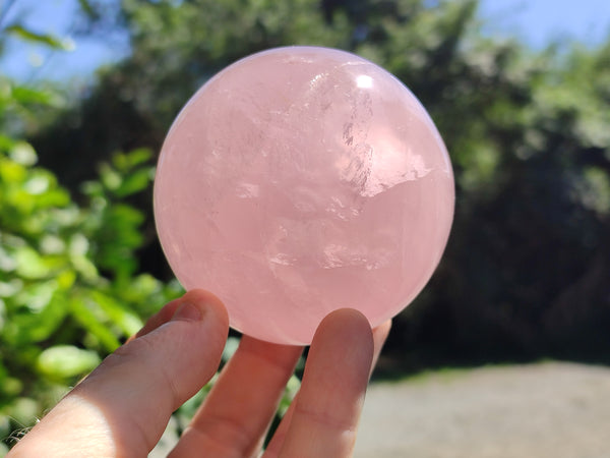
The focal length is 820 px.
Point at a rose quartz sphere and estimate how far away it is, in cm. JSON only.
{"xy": [303, 191], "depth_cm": 20.4}
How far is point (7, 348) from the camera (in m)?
0.298
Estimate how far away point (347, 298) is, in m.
0.214
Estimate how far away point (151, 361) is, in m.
0.200
